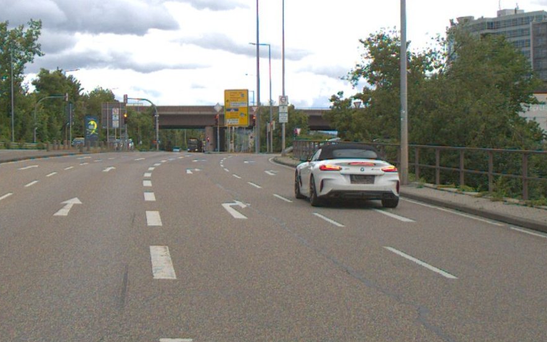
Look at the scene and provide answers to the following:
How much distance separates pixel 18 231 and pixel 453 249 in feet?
21.0

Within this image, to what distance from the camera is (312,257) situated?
12.5m

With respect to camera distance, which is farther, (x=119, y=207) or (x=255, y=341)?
(x=119, y=207)

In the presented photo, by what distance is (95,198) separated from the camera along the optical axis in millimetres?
22741

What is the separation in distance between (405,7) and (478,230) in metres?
12.0

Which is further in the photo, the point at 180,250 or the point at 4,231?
the point at 4,231

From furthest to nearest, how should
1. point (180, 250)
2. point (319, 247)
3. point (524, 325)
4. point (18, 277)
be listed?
point (319, 247)
point (180, 250)
point (18, 277)
point (524, 325)

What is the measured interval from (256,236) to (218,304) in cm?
606

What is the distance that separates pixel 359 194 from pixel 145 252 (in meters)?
8.46

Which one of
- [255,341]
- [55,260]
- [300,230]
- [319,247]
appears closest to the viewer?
[255,341]

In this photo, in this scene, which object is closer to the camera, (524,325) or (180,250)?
(524,325)

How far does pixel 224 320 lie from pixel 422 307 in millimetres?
2009

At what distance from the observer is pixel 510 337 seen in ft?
25.9

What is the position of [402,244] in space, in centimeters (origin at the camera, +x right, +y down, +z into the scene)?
(182, 99, 1431)

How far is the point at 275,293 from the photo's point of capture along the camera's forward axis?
31.6 ft

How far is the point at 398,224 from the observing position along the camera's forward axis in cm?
1756

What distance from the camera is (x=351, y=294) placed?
9702 millimetres

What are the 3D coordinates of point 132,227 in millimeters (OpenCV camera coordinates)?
(-2263, 858, 15893)

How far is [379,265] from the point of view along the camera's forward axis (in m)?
12.0

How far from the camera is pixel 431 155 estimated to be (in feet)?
99.8

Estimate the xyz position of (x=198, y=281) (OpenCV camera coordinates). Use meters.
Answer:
(-0.79, 1.09, 10.39)

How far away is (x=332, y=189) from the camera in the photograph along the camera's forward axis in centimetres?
2049

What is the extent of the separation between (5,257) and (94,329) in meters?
4.41
